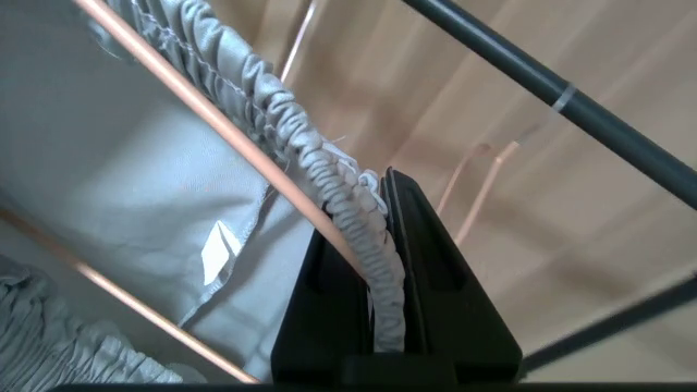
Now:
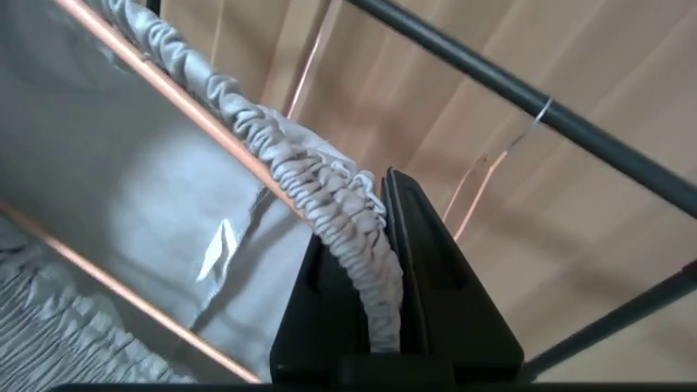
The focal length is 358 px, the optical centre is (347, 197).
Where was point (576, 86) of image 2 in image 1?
[585, 74]
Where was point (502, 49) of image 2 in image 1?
[511, 29]
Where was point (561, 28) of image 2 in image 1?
[576, 10]
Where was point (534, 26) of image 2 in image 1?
[547, 6]
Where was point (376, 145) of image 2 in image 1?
[370, 125]
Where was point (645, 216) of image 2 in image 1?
[639, 209]
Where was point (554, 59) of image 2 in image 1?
[565, 43]
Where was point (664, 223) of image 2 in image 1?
[657, 217]
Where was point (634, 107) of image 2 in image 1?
[642, 98]
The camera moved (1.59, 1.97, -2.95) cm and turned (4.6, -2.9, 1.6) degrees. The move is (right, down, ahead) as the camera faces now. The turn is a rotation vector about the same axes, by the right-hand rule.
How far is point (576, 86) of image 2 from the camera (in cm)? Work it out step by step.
In image 1: (585, 74)
Lens distortion: small
Without the rotation = (585, 74) rotated by (-4.6, 2.9, -1.6) degrees = (602, 95)
Disparity in x = 602 − 576 = 26 px
Pixels from centre = 602 − 347 = 255 px
Depth = (focal length × move right − pixels from centre × move ahead) / disparity = (358 × 1.59 − 255 × (-2.95)) / 26 = (569.22 − (-752.25)) / 26 = 1321.47 / 26 = 50.8 cm
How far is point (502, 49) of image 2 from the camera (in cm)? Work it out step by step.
In image 1: (511, 29)
Lens distortion: small
Without the rotation = (511, 29) rotated by (-4.6, 2.9, -1.6) degrees = (523, 55)
Disparity in x = 523 − 502 = 21 px
Pixels from centre = 523 − 347 = 176 px
Depth = (focal length × move right − pixels from centre × move ahead) / disparity = (358 × 1.59 − 176 × (-2.95)) / 21 = (569.22 − (-519.2)) / 21 = 1088.42 / 21 = 51.8 cm
